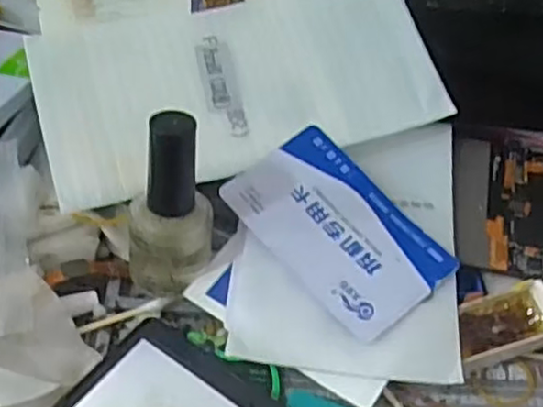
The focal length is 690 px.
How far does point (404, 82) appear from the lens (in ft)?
1.00

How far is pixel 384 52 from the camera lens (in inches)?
12.21

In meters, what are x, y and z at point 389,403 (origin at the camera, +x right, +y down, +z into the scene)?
(0.043, 0.073, 0.253)

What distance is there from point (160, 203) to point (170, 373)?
0.06 m

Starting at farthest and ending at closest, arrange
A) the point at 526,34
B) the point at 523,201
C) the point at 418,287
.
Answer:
the point at 526,34 → the point at 523,201 → the point at 418,287

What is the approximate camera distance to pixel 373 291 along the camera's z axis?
260 millimetres

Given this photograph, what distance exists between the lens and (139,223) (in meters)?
0.26

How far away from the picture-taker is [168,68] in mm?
302

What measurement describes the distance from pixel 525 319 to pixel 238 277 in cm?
11.1

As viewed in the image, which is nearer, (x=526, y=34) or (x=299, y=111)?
(x=299, y=111)

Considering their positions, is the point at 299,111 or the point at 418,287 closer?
the point at 418,287

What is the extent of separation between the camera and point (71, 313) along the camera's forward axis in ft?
0.86

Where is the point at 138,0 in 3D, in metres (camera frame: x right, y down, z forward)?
(-0.062, -0.096, 0.323)

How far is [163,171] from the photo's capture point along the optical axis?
0.25 metres

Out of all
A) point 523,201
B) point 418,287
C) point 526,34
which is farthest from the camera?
point 526,34

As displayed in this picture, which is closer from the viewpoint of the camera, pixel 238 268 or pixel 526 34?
pixel 238 268

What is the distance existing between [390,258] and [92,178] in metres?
0.12

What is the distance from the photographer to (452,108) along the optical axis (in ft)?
0.98

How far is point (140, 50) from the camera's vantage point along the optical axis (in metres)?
0.30

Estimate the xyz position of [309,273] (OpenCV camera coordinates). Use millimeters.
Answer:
(15, 27, 263)

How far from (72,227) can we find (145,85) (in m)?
0.07

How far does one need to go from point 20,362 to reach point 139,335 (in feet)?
0.14

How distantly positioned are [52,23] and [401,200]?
6.84 inches
